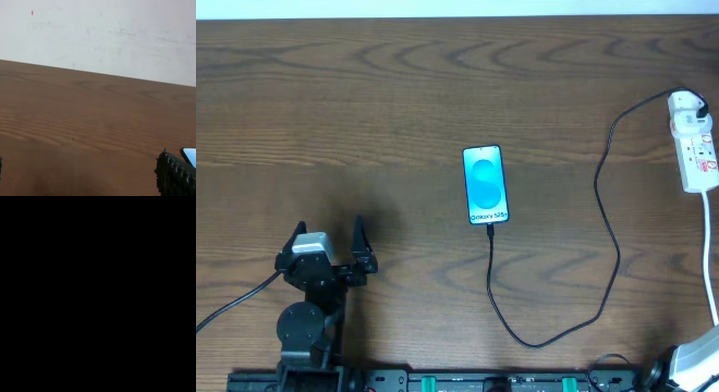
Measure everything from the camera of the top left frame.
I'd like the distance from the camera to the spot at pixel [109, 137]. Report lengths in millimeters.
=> About 355 millimeters.
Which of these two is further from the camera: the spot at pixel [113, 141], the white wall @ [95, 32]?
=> The white wall @ [95, 32] is the more distant one.
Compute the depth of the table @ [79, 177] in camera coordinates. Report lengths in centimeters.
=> 26.8 centimeters from the camera.
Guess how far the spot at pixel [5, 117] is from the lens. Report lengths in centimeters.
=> The spot at pixel [5, 117] sits about 34.9 centimeters away.
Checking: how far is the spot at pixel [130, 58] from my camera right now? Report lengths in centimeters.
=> Somewhere near 59.5 centimeters.
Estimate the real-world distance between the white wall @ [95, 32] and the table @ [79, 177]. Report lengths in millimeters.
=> Estimated: 431 millimeters.
